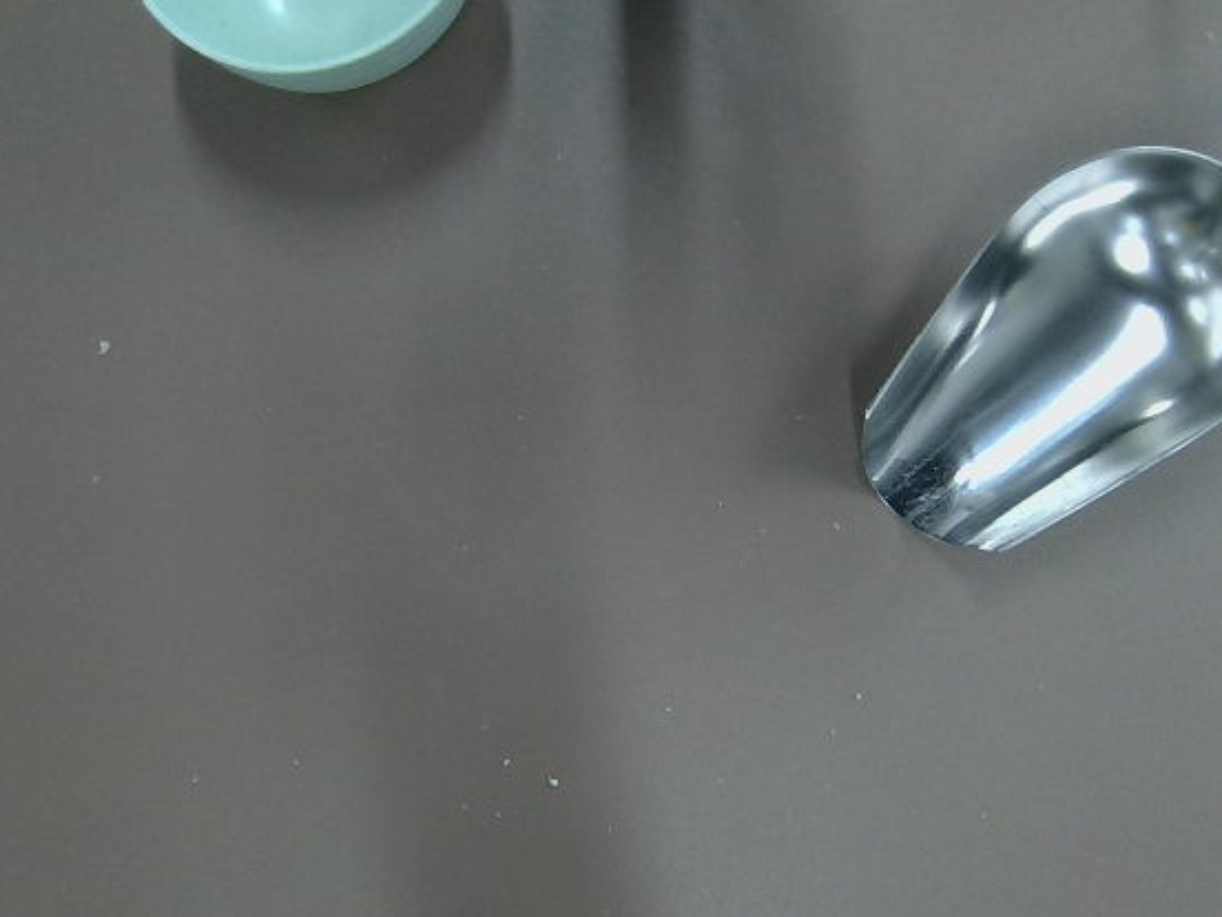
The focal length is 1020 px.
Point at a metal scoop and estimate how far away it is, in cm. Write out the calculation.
Pixel: (1110, 326)
Edge pixels: (1014, 214), (1173, 452)
Size in pixels = √((1173 − 1014)² + (452 − 214)²) = 286 px
Actual size ≈ 9.9 cm
Depth = focal length × actual size ÷ size in pixels = 1020 × 9.9 ÷ 286 = 35.3 cm
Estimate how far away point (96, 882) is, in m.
0.406
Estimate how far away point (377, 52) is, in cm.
35.2
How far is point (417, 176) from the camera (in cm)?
40.4
